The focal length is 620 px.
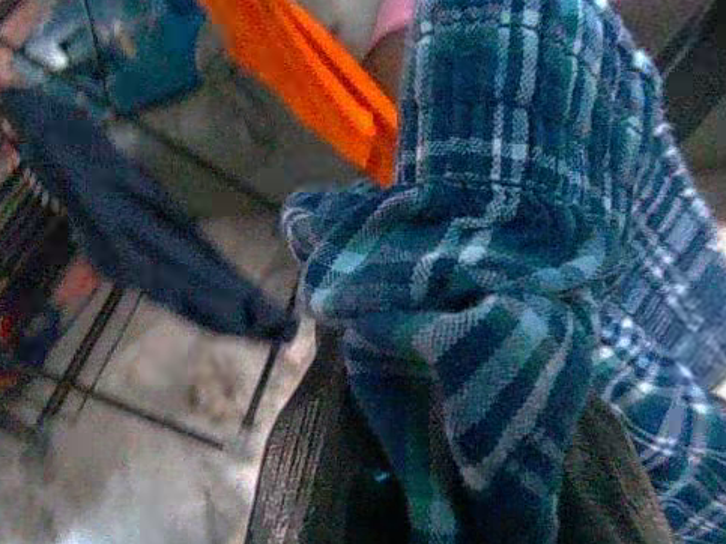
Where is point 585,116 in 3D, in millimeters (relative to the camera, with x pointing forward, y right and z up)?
(78, 29, 20)

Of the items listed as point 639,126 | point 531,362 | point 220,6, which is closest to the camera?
point 531,362

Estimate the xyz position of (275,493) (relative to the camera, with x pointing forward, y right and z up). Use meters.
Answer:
(0.064, -0.009, -0.023)

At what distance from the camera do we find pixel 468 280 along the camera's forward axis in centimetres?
6.5

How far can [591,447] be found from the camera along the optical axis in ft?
0.203

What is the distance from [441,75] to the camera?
7.5 cm

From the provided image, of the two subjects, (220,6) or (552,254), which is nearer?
(552,254)

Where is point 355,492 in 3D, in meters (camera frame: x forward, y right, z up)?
(0.062, -0.001, -0.022)

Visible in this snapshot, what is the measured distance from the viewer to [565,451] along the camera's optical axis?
6.0 cm

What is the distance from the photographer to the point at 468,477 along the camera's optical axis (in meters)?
0.060

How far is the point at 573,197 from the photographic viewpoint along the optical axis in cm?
7.7

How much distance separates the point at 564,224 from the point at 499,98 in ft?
0.057

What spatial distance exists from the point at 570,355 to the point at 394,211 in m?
0.027

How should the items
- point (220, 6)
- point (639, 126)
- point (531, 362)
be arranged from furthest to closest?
point (220, 6)
point (639, 126)
point (531, 362)

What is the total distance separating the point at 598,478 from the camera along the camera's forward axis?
60mm

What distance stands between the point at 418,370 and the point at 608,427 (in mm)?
22

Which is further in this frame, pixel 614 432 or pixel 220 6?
pixel 220 6

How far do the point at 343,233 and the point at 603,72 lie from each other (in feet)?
0.133

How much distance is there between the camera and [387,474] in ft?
0.209

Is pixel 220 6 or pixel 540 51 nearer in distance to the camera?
pixel 540 51

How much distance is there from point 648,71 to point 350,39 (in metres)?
0.953

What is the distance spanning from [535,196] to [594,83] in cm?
1.9

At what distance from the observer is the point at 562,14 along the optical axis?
7.6 centimetres
